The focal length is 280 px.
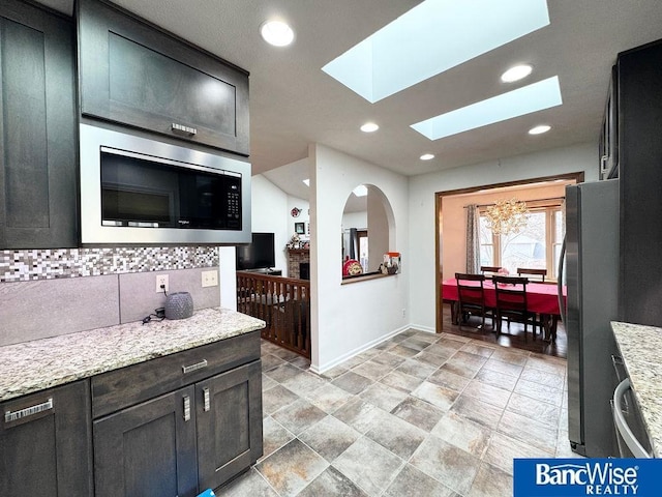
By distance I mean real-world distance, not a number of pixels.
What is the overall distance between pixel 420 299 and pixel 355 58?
11.3 feet

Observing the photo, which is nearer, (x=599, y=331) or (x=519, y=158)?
(x=599, y=331)

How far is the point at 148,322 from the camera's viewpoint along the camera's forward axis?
1564mm

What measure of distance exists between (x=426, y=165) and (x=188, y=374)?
3.58 m

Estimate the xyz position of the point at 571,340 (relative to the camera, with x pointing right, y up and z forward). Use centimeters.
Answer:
(158, -60, 182)

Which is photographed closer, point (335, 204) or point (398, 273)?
point (335, 204)

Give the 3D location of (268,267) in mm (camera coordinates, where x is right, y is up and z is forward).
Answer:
(-1667, -510, 7363)

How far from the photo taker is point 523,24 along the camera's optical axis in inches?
54.6

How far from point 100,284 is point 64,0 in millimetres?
1279

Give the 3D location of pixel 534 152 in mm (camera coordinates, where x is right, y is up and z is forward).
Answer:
(2392, 1126, 3254)

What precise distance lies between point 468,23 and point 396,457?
2.65m

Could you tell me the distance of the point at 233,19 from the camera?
50.7 inches

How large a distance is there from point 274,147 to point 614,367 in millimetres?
3168

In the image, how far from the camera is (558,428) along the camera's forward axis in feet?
6.63

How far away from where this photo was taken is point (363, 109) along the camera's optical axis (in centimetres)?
214

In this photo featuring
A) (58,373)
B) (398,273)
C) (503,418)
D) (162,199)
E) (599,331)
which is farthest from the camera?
(398,273)

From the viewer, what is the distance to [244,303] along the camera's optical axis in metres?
4.34

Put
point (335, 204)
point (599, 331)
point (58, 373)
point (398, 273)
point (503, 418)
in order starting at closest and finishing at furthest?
point (58, 373) < point (599, 331) < point (503, 418) < point (335, 204) < point (398, 273)

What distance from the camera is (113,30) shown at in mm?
1202

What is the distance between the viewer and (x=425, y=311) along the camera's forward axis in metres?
4.27

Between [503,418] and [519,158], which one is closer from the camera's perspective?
[503,418]

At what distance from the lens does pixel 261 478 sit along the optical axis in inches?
63.0

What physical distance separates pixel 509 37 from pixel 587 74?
74 centimetres
